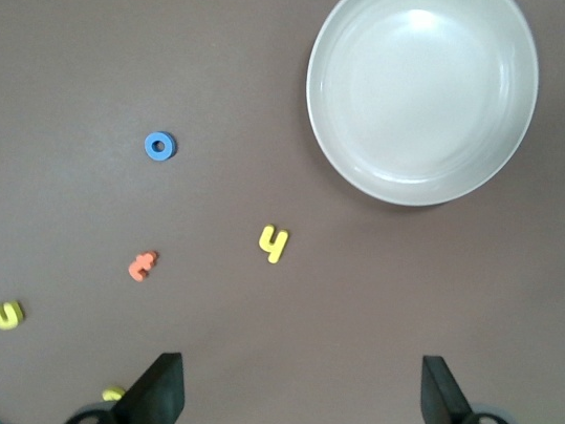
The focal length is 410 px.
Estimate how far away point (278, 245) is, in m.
0.39
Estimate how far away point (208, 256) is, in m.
0.40
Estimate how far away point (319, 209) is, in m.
0.39
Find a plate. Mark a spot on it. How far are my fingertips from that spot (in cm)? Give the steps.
Where the fingertips would meet: at (306, 364), depth ≈ 16.4 cm
Plate: at (421, 72), depth ≈ 35.8 cm
Ahead = object depth − fingertip depth = 35.8 − 16.4 = 19.4 cm
Right of the fingertips ≈ 9.0 cm
Down from the fingertips ≈ -18.7 cm
Straight-line distance = √(ahead² + right² + down²) = √(19.4² + 9.0² + (-18.7)²) = 28.4 cm
